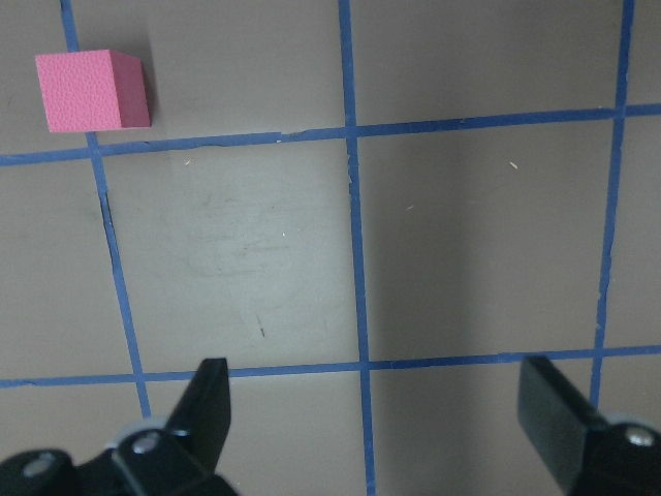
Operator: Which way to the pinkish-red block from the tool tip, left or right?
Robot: left
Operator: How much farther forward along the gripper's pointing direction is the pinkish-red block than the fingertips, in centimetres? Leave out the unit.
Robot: 23.5
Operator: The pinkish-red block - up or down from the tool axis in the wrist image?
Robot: up
